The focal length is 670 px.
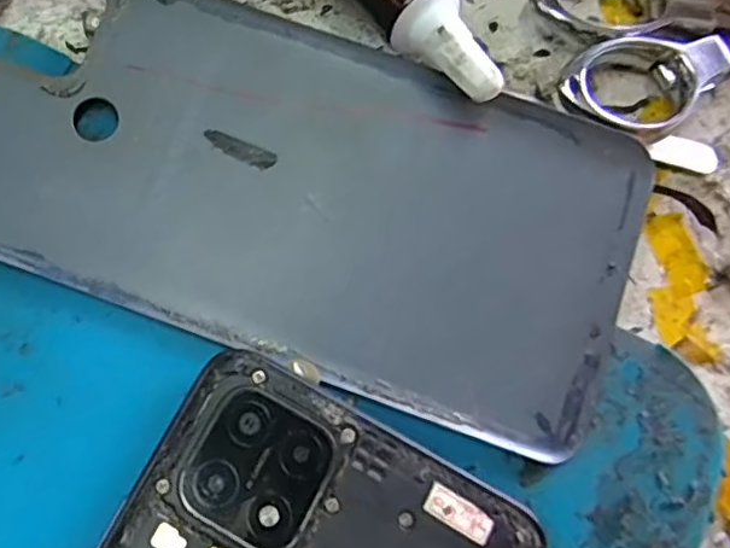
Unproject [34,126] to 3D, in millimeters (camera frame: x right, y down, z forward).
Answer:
(-74, -33, 138)

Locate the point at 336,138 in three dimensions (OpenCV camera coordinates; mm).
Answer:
(-7, -31, 149)

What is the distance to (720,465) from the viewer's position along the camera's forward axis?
0.15 metres

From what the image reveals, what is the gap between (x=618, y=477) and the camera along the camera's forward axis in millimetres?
149

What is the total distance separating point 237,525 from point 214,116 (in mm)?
85

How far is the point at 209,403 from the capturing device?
129 millimetres

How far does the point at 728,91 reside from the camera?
7.11 inches

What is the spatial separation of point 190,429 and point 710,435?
10.7cm

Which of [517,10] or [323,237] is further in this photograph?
[517,10]

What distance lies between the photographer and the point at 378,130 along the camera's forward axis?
15.1 centimetres

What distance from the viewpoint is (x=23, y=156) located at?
0.451 feet

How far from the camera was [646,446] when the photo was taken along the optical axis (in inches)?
5.98

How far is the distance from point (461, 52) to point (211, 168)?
0.190ft

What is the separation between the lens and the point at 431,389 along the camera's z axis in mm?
146

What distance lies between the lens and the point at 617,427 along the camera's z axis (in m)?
0.15

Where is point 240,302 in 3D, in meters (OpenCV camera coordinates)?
(-0.027, 0.006, 0.141)

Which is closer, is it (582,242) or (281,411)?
(281,411)

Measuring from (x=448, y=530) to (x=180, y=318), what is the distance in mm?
66

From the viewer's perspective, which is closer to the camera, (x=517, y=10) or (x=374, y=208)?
(x=374, y=208)

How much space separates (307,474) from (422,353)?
3.6 centimetres

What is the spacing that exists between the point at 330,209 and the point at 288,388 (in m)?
0.04
